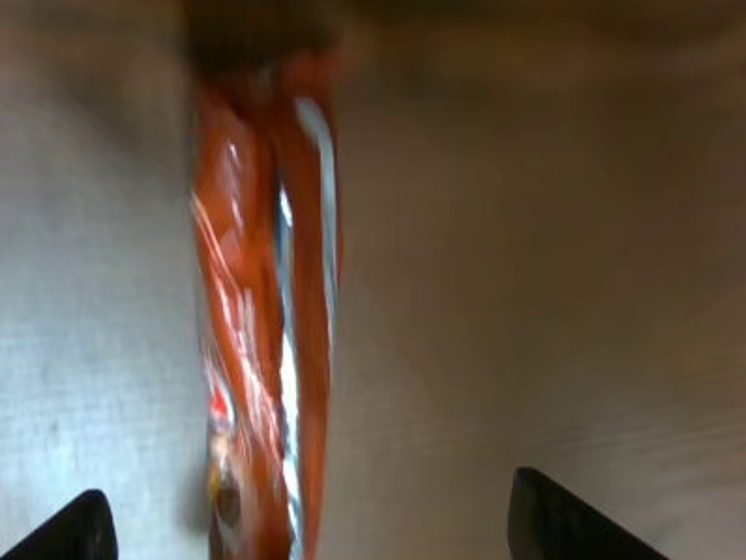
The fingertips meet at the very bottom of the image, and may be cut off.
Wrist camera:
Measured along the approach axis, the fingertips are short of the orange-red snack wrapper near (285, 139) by 8.2 cm.
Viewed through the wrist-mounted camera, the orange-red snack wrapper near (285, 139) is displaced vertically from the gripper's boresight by 4.8 cm up.
